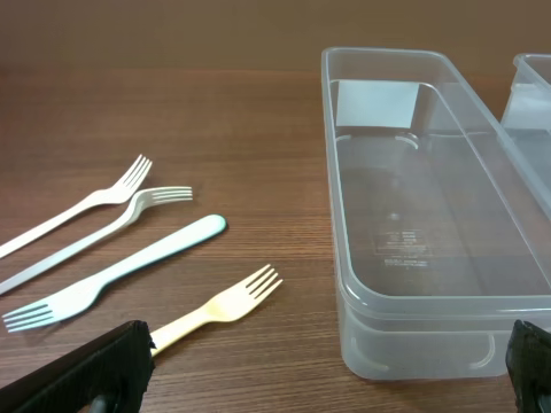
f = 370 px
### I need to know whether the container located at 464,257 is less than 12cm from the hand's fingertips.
No

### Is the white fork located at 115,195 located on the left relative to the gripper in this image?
Yes

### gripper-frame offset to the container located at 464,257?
Right by 11.1cm, down by 10.3cm, forward by 19.2cm

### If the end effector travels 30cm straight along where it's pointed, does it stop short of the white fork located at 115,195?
No

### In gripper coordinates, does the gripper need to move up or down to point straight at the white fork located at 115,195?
Down

